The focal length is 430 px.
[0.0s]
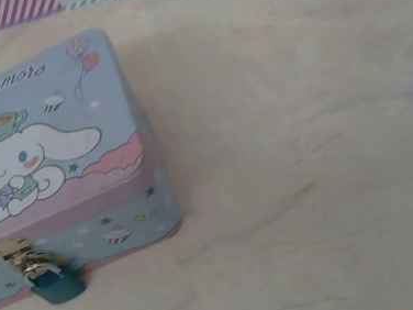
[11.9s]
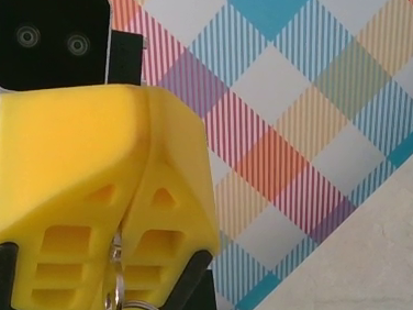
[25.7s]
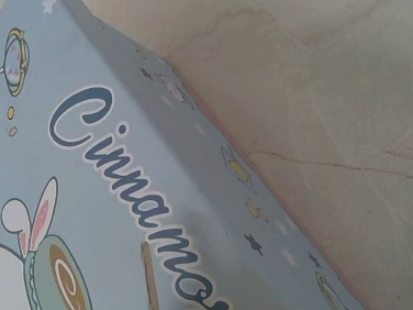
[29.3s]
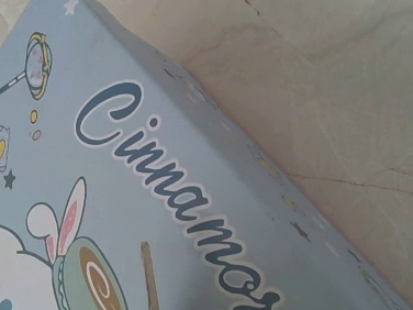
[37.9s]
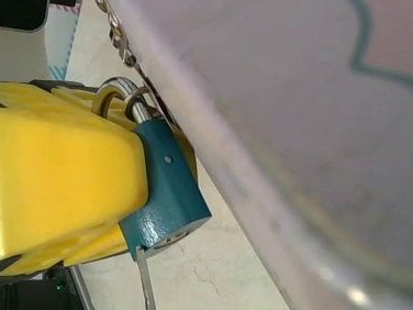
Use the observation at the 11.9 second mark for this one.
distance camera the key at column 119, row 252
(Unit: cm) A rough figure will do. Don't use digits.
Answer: Nine centimetres.
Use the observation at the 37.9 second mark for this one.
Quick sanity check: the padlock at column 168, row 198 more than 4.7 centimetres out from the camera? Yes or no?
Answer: Yes.
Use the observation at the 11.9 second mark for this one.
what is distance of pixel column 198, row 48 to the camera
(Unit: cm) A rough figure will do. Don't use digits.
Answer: Sixty-five centimetres.
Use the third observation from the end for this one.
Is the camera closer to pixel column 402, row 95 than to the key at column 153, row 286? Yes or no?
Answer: No.
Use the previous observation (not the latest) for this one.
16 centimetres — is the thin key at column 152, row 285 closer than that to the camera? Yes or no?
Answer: Yes.
